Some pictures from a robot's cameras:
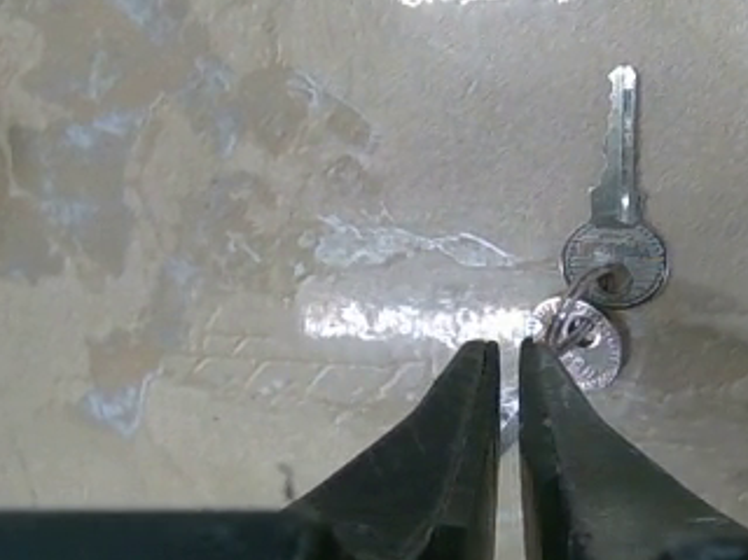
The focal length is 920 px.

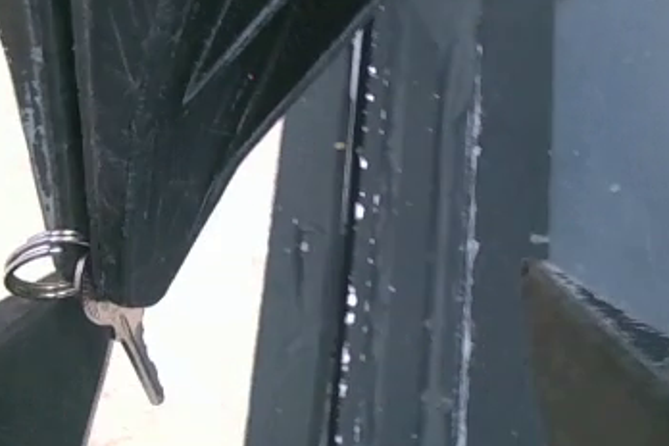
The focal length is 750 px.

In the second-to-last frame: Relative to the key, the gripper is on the left.
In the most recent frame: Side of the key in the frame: left.
